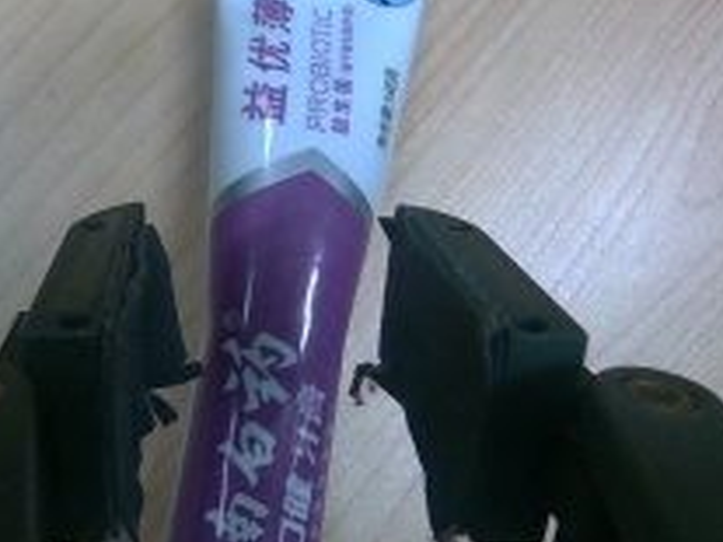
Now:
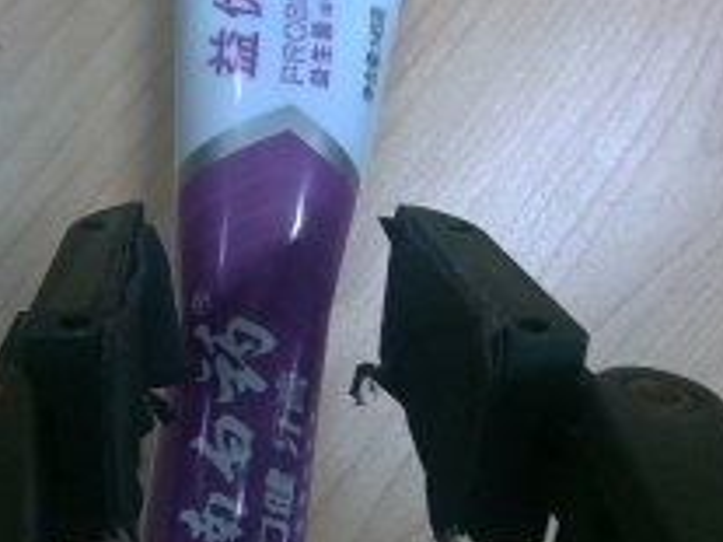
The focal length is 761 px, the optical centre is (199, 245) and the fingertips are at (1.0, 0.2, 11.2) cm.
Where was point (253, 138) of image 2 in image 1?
[280, 176]
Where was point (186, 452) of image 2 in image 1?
[213, 456]
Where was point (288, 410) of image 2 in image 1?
[307, 421]
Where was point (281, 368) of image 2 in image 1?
[302, 381]
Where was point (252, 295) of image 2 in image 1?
[276, 315]
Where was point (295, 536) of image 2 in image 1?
[310, 541]
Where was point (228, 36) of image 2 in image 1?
[260, 88]
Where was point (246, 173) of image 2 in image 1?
[273, 206]
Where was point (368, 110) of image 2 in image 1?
[382, 156]
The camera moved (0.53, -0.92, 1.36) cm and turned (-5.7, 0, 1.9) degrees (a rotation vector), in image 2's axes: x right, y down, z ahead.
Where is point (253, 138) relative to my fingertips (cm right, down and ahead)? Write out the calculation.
In image 1: (280, 176)
Lens distortion: small
Without the rotation = (280, 176) rotated by (5.7, 0, -1.9) degrees = (278, 96)
Disparity in y = 96 - 138 = -42 px
Pixels from centre = 96 - 245 = -149 px
Depth = (focal length * move down - pixels from centre * move ahead) / disparity = (761 * (-0.92) - (-149) * 1.36) / (-42) = (-700.12 - (-202.64)) / (-42) = -497.48 / (-42) = 11.8 cm
Right of the camera = (x - centre x) * depth / focal length = (253 - 199) * 11.8 / 761 = 0.8 cm
Down from the camera = (y - centre y) * depth / focal length = (138 - 245) * 11.8 / 761 = -1.7 cm
From the fingertips = (right, down, depth) - fingertips = (0.8, -1.7, 11.8) - (1.0, 0.2, 11.2) = (-0.2, -1.9, 0.6) cm
Between the fingers? maybe
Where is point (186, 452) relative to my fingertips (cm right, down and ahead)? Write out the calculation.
In image 1: (213, 456)
Lens distortion: small
Without the rotation = (213, 456) rotated by (5.7, 0, -1.9) degrees = (218, 376)
Disparity in y = 376 - 452 = -76 px
Pixels from centre = 376 - 245 = 131 px
Depth = (focal length * move down - pixels from centre * move ahead) / disparity = (761 * (-0.92) - 131 * 1.36) / (-76) = (-700.12 - 178.16) / (-76) = -878.28 / (-76) = 11.6 cm
Right of the camera = (x - centre x) * depth / focal length = (186 - 199) * 11.6 / 761 = -0.2 cm
Down from the camera = (y - centre y) * depth / focal length = (452 - 245) * 11.6 / 761 = 3.2 cm
From the fingertips = (right, down, depth) - fingertips = (-0.2, 3.2, 11.6) - (1.0, 0.2, 11.2) = (-1.2, 3.0, 0.4) cm
Between the fingers? no
